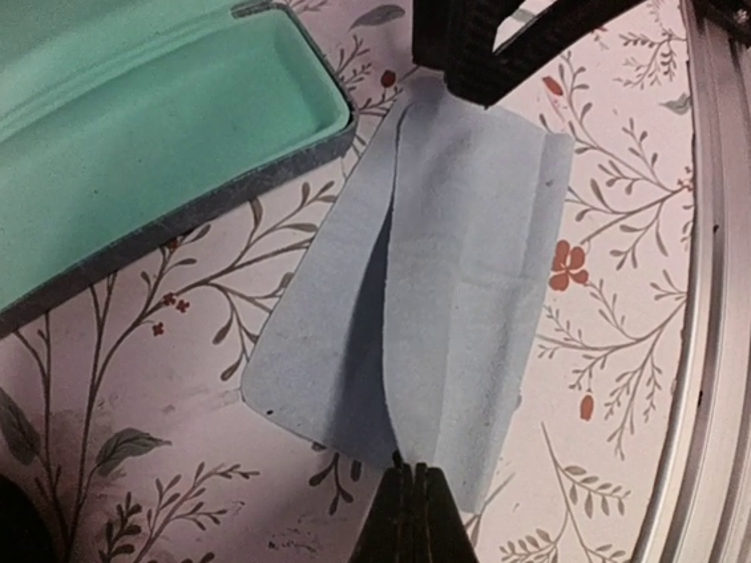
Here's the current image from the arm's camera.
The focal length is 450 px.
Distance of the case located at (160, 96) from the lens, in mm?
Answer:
139
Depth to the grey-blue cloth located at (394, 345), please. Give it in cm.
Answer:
13.1
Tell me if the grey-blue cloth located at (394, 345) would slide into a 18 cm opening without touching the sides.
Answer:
yes
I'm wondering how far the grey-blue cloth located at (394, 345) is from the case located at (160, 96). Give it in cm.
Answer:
12.0
